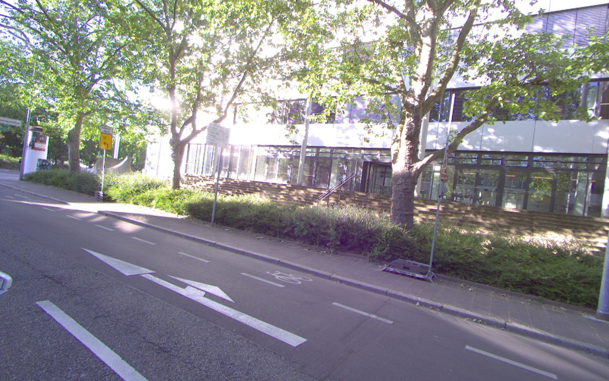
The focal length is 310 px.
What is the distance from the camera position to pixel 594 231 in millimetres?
11880

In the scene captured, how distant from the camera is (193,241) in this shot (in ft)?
29.6

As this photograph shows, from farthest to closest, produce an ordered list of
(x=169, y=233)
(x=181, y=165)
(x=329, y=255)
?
(x=181, y=165)
(x=169, y=233)
(x=329, y=255)

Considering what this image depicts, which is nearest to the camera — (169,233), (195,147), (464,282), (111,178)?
(464,282)

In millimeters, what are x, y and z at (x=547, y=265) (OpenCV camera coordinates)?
(5368, 1425, 6943)

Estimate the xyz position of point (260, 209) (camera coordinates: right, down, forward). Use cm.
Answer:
(-163, 36, 1129)

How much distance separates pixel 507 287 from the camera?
22.6 feet

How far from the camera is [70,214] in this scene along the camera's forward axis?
10.7 metres

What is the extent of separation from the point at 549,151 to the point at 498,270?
1367 centimetres

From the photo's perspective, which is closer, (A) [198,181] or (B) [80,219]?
(B) [80,219]

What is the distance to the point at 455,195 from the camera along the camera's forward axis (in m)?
19.3

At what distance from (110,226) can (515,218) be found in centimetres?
1543

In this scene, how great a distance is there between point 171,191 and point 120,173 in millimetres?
6721

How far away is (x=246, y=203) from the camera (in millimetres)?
12185

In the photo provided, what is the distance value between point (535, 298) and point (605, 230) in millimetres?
8621

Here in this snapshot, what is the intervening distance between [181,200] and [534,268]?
40.2 ft

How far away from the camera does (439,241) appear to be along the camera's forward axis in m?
8.10

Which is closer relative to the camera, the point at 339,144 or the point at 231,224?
the point at 231,224

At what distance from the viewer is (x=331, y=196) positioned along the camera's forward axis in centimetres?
1818

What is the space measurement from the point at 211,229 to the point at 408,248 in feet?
21.1

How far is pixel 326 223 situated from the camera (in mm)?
9442

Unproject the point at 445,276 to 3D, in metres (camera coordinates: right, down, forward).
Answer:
(3.31, 1.76, 7.41)

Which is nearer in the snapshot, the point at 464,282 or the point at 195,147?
the point at 464,282
